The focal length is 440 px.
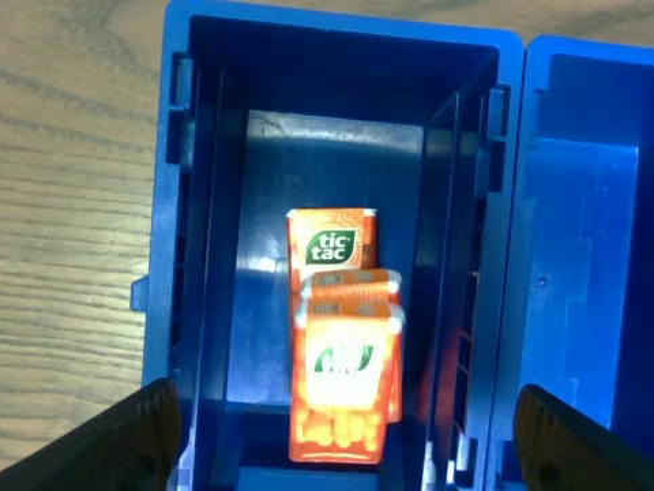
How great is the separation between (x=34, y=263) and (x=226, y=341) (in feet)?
0.317

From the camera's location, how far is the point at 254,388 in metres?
0.202

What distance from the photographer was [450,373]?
0.138 metres

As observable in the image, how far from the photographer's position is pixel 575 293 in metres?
0.202

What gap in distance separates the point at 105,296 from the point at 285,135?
11.0 centimetres

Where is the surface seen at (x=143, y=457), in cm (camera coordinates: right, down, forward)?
(-3.6, 4.1, 8.6)

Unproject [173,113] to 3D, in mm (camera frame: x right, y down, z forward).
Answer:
(-41, -36, 120)

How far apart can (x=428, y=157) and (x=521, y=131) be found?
0.071 meters

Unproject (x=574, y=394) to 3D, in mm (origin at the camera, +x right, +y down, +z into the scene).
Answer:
(116, 70, 202)

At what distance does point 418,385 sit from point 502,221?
79mm

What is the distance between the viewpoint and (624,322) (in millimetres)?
200

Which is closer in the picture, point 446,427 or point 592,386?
point 446,427

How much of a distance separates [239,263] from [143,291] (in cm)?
7.6

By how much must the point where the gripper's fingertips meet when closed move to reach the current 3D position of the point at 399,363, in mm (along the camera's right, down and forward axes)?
(23, 6, 60)

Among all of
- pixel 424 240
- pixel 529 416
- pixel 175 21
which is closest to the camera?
pixel 529 416

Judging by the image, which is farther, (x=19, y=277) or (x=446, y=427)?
(x=19, y=277)

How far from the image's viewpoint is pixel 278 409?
202 mm

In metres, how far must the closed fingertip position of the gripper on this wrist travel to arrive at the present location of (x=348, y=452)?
0.077

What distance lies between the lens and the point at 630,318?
7.78 inches

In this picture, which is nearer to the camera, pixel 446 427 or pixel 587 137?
pixel 446 427

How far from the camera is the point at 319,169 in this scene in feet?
0.652

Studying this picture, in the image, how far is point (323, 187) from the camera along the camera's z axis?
0.199 metres

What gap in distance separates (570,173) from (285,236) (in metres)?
0.133

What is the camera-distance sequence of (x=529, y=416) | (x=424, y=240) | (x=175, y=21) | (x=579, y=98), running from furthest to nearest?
(x=424, y=240)
(x=579, y=98)
(x=175, y=21)
(x=529, y=416)

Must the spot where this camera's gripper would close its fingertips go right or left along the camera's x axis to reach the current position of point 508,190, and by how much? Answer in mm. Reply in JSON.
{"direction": "right", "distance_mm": 47}

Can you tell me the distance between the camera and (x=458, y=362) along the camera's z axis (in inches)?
5.16

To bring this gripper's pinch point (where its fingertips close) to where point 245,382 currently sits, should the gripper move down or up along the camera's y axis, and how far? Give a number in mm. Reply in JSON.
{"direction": "down", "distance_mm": 26}
